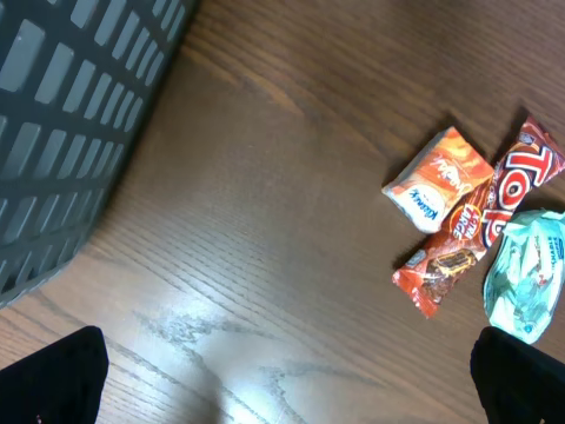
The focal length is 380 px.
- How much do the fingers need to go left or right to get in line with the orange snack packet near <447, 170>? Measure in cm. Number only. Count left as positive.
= -12.6
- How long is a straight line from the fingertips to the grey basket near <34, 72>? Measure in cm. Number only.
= 14.3
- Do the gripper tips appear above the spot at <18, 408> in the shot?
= yes
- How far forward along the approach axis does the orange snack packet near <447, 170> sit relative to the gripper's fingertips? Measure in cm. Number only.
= 21.2
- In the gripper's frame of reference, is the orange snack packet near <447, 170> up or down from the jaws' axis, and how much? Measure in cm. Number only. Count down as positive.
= 2.9
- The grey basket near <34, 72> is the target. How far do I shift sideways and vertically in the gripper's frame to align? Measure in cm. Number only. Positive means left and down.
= [9.8, -5.6]
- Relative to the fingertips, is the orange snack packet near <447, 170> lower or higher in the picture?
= higher
